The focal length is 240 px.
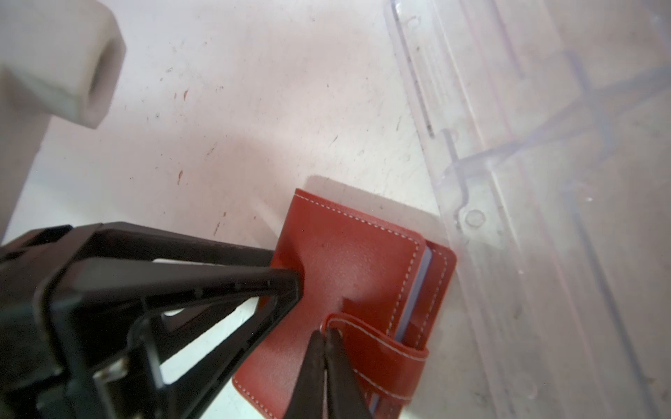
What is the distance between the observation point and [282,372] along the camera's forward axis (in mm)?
115

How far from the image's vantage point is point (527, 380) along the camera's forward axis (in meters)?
0.090

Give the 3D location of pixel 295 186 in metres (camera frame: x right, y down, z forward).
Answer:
(-0.016, -0.012, 0.139)

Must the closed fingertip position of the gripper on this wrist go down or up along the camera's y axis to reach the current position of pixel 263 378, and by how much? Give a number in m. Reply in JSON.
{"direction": "down", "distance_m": 0.030}

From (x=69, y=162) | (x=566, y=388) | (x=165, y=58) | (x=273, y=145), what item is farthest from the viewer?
(x=69, y=162)

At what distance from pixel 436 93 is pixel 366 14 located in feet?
0.204

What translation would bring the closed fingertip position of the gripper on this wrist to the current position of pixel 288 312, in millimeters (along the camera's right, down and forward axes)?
(-15, -5, 15)

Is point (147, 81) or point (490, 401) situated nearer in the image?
point (490, 401)

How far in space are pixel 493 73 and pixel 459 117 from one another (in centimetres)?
2.2

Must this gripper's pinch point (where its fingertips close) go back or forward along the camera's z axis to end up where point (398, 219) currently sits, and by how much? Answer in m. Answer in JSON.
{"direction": "forward", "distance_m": 0.020}

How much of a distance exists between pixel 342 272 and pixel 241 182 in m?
0.091

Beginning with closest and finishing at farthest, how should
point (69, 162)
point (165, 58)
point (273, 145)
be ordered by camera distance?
point (273, 145) < point (165, 58) < point (69, 162)

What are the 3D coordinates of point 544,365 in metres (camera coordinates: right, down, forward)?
(0.084, 0.055, 0.088)

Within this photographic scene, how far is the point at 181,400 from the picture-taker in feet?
0.266

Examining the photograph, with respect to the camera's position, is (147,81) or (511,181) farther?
(147,81)

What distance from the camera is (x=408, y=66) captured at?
121mm

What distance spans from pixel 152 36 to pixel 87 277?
0.813 ft

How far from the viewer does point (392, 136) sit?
0.120 m

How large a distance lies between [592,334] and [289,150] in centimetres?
15.1

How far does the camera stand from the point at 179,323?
11.5 centimetres

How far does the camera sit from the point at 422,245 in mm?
94

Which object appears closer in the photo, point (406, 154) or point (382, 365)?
point (382, 365)

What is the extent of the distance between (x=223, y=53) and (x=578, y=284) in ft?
0.769

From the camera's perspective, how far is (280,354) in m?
0.116

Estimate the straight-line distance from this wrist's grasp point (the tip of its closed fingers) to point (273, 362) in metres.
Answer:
0.039

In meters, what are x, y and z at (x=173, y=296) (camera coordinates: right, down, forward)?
(-0.046, 0.025, 0.072)

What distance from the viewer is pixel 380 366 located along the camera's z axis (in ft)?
0.309
